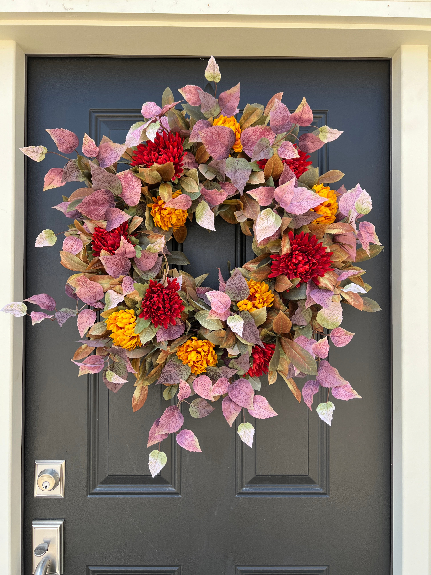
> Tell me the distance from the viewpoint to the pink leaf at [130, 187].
85.9 centimetres
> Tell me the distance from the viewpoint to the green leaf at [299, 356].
85.4 centimetres
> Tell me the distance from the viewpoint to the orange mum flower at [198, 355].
86.1 centimetres
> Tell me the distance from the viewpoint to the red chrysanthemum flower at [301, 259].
83.1 centimetres
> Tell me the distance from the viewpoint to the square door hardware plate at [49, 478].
101.0 centimetres
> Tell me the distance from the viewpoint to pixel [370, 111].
104.6 centimetres
